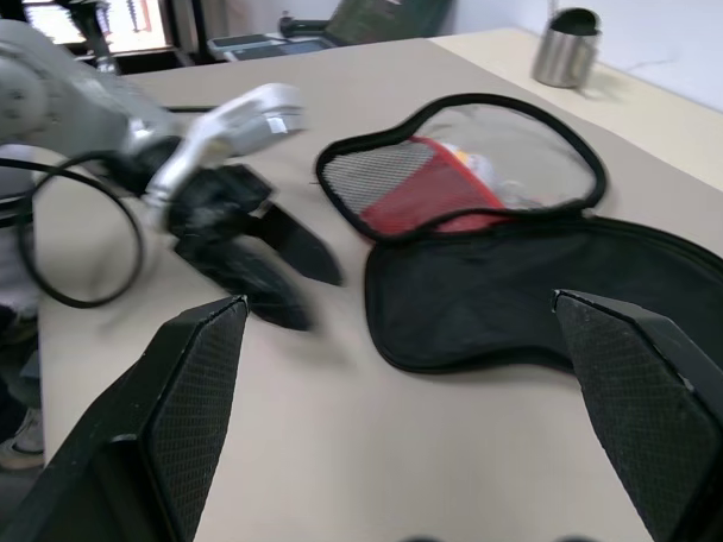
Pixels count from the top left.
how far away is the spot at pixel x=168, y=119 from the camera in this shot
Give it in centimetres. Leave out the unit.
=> 30.6
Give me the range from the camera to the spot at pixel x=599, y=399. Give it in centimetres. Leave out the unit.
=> 8.7
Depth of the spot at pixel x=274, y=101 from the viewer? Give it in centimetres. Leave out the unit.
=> 26.1
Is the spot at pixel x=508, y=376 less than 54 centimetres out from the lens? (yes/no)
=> yes
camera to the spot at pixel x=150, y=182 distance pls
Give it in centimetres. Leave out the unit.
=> 29.2
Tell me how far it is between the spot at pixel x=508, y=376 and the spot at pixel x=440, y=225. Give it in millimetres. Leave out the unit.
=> 125
